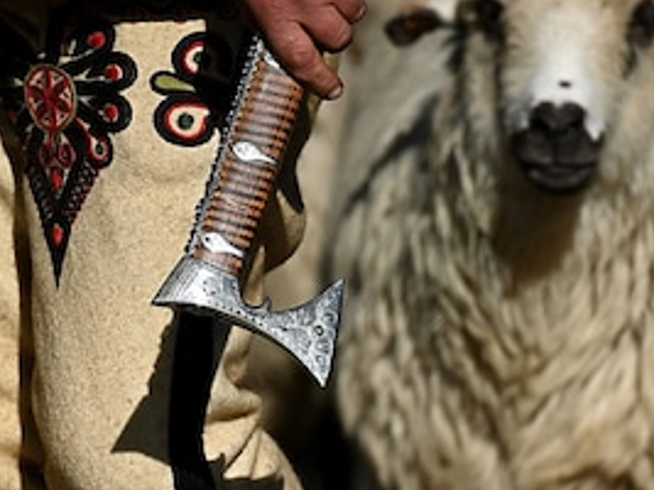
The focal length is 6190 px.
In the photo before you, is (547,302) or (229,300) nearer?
(229,300)

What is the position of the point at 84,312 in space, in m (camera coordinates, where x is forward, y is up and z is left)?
(7.00, -0.08, 0.27)

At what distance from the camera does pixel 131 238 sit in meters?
6.97

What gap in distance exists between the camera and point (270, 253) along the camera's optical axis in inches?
292

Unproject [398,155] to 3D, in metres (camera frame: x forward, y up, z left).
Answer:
(12.09, 0.17, -0.14)

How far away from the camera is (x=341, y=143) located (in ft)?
44.5

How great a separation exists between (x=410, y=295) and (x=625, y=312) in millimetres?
510

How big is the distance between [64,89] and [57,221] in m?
0.15

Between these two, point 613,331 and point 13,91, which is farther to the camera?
point 613,331

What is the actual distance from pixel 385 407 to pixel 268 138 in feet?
15.6

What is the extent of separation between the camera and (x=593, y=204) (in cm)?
1118

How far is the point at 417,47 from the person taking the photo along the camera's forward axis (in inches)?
517

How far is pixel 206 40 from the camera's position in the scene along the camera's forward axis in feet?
23.1

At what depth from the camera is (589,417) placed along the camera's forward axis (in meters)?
11.1

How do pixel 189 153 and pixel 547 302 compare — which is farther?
pixel 547 302

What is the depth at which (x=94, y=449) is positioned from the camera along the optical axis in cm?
699

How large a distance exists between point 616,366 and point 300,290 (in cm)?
192

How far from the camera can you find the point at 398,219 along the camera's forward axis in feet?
38.6

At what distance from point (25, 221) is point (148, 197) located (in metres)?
0.30

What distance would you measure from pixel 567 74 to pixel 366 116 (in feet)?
6.97

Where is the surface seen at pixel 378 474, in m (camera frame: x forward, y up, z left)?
(11.54, -0.43, -0.10)
